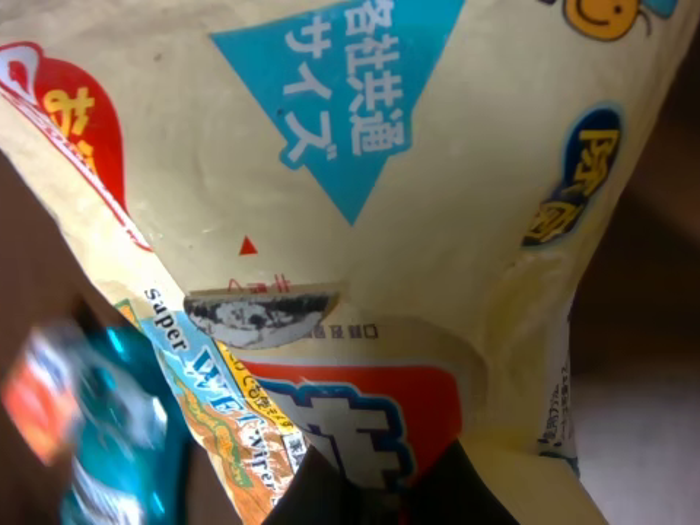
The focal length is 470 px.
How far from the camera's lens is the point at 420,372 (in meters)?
0.056

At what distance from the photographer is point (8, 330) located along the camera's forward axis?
1.187 feet

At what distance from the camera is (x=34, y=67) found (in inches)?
2.68

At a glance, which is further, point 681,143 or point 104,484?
point 104,484

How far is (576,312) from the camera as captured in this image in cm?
15.8

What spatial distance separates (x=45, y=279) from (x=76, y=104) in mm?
313

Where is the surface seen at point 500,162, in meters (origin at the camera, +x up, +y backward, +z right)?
(0.012, -0.054, 0.017)

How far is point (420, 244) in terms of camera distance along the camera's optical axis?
5.5 cm

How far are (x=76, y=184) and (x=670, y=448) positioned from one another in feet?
0.590

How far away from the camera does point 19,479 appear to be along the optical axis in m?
0.379

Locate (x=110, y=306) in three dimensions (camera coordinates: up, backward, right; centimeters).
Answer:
(-2.7, -29.4, -14.6)

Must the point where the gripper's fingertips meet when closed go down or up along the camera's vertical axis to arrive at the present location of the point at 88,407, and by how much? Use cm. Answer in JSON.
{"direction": "down", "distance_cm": 4.1}

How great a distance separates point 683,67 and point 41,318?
15.13 inches

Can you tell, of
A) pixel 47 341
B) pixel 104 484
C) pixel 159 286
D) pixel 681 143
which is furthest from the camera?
pixel 47 341

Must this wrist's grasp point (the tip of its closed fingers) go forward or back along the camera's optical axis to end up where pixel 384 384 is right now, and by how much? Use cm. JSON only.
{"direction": "back", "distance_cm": 3.9}

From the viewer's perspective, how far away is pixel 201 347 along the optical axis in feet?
0.307

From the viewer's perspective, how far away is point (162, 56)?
60mm

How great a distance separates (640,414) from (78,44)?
0.177 meters

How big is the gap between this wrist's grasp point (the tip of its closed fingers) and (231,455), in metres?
0.035

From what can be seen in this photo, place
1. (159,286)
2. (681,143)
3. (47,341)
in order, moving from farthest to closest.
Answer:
1. (47,341)
2. (681,143)
3. (159,286)

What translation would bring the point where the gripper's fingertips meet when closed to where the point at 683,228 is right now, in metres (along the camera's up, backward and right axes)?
(0.045, -0.045, 0.098)

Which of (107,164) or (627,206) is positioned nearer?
(107,164)

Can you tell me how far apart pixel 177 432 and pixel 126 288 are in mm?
186

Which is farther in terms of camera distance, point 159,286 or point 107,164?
point 159,286

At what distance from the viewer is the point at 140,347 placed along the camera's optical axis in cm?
24.9

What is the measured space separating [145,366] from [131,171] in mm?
203

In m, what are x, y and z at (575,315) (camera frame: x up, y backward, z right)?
(-0.018, -0.158, 0.077)
